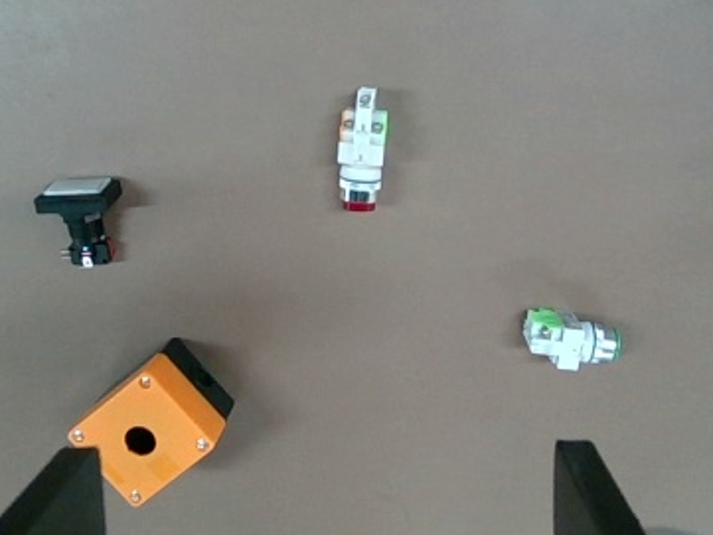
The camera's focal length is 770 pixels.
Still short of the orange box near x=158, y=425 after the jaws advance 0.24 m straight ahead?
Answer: Yes.
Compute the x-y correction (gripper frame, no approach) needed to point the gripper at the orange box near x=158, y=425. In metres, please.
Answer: Left by 0.141 m and down by 0.140 m.
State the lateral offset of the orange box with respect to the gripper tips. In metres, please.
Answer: Left by 0.141 m.
